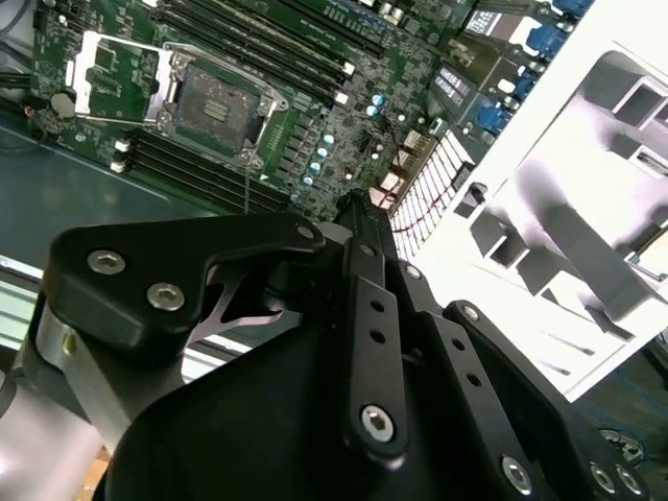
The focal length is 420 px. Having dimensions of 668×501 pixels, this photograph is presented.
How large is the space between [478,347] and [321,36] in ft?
0.882

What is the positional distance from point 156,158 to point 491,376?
33.5cm

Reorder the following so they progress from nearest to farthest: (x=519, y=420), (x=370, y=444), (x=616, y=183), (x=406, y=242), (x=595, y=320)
(x=370, y=444)
(x=519, y=420)
(x=406, y=242)
(x=616, y=183)
(x=595, y=320)

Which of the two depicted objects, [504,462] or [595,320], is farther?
[595,320]

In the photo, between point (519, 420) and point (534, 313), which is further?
point (534, 313)

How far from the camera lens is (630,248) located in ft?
1.312

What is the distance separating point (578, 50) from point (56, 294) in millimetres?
201

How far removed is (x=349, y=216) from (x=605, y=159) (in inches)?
12.47

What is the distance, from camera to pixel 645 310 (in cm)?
26.8

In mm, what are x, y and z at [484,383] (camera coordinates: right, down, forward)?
(32, 29, 86)

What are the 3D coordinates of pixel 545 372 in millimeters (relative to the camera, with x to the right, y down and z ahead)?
(264, 155, 509)

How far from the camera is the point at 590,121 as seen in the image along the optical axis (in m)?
0.342

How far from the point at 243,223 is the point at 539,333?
46.4cm

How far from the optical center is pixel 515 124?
0.610 feet

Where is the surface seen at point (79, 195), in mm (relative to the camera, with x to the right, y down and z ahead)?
(-200, -41, 325)

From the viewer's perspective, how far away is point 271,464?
60mm

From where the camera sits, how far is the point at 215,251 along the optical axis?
9.3 centimetres

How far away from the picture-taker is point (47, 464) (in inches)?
14.91

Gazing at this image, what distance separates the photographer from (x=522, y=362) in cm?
10.6

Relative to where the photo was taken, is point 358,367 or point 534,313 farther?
point 534,313

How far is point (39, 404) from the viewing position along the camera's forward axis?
1.316 ft

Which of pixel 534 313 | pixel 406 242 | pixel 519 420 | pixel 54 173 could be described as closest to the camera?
pixel 519 420

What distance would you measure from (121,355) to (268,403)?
28mm
